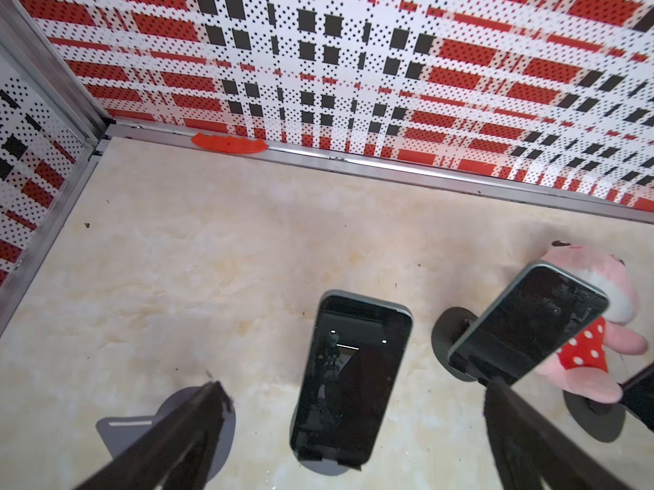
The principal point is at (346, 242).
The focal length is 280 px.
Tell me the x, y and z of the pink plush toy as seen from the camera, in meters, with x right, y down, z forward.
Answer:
0.252, 0.135, 0.315
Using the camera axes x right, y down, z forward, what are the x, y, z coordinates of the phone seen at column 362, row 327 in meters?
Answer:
0.007, 0.059, 0.203
